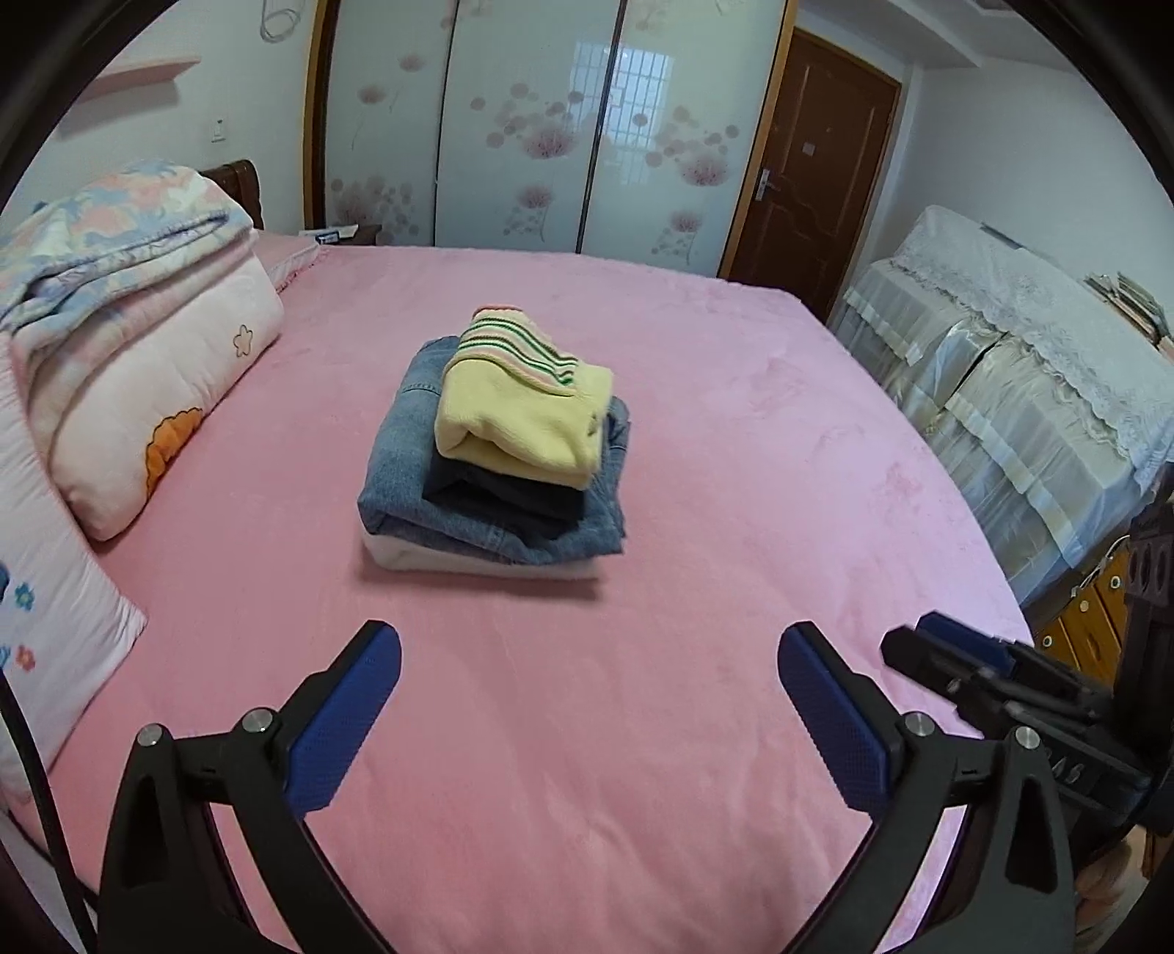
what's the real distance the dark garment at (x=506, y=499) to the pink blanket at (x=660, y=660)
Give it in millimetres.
217 mm
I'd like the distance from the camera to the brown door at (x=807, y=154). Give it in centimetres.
189.4 cm
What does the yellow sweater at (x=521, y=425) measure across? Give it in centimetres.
15.4 cm
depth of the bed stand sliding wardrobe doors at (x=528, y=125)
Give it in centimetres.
144.5 cm
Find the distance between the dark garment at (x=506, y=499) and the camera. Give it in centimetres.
40.0 cm
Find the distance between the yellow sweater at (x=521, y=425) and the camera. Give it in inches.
14.8 in
